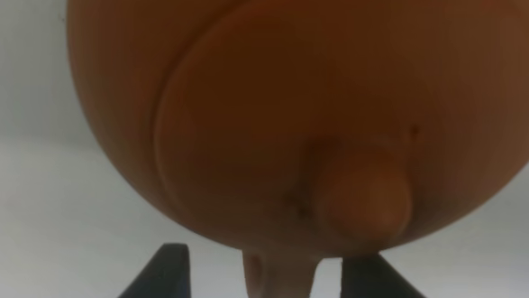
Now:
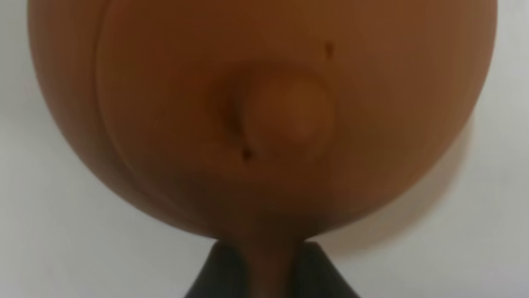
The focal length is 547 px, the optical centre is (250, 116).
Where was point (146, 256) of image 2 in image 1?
[95, 191]
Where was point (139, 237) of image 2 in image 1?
[82, 170]
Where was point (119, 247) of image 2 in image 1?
[58, 183]
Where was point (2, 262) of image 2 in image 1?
out of view
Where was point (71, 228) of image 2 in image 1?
out of view
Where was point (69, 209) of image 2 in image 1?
out of view
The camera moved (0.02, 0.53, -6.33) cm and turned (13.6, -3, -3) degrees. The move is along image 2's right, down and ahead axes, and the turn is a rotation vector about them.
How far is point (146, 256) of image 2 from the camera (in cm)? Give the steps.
Match in image 1: (95, 191)
Lens distortion: small
Without the rotation = (95, 191) rotated by (-13.6, 3, 3) degrees = (110, 320)
Disparity in y = 320 − 256 = 64 px
Pixels from centre = 320 − 116 = 204 px
Depth = (focal length × move down − pixels from centre × move ahead) / disparity = (547 × 0.53 − 204 × (-6.33)) / 64 = (289.91 − (-1291.32)) / 64 = 1581.23 / 64 = 24.7 cm
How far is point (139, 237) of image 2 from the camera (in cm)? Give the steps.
Match in image 1: (82, 170)
Lens distortion: small
Without the rotation = (82, 170) rotated by (-13.6, 3, 3) degrees = (99, 296)
Disparity in y = 296 − 237 = 59 px
Pixels from centre = 296 − 116 = 180 px
Depth = (focal length × move down − pixels from centre × move ahead) / disparity = (547 × 0.53 − 180 × (-6.33)) / 59 = (289.91 − (-1139.4)) / 59 = 1429.31 / 59 = 24.2 cm
